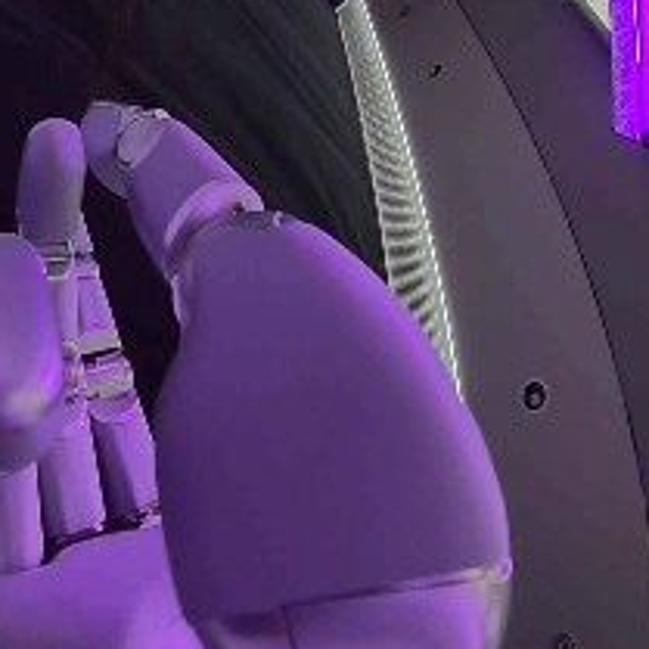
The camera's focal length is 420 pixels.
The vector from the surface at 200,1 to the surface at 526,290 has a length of 5 feet.
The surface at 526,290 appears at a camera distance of 5 feet.
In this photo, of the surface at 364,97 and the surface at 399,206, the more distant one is the surface at 364,97.
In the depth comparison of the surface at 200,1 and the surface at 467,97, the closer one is the surface at 200,1.
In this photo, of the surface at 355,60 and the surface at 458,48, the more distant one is the surface at 355,60.
